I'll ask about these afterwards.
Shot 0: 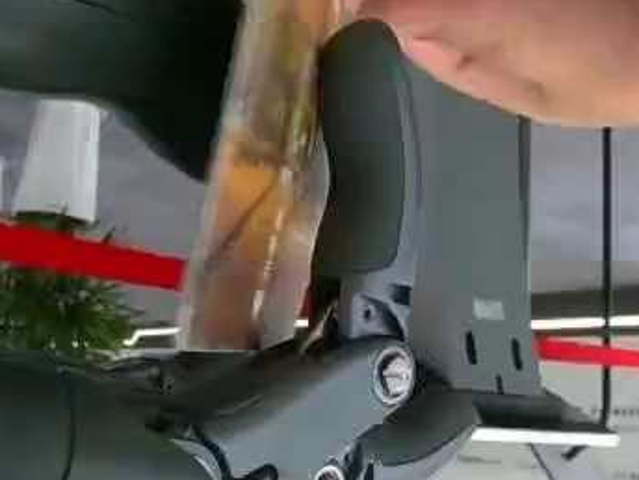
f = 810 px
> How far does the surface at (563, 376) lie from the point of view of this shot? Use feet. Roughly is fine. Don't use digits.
seventeen feet
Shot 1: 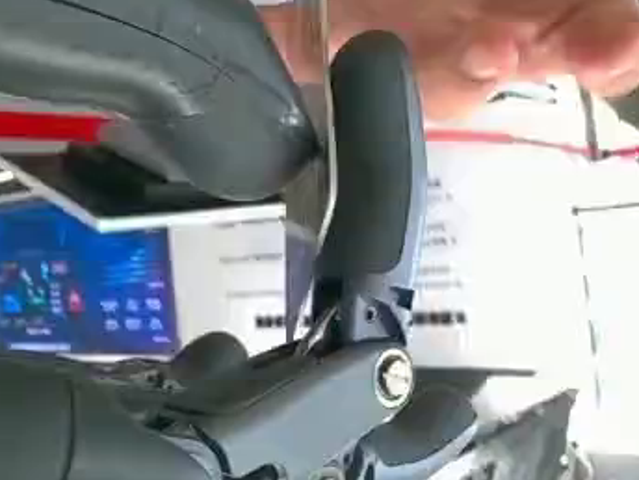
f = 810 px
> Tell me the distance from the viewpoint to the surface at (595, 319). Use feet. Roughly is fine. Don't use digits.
nineteen feet
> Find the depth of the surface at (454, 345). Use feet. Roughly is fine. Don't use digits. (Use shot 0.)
four feet
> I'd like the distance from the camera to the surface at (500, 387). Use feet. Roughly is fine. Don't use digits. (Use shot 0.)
four feet
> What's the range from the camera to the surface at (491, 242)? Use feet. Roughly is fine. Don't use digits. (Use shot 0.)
four feet
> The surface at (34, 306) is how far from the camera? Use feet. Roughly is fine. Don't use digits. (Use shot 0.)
nine feet
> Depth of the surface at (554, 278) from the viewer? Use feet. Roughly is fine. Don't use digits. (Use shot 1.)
eighteen feet
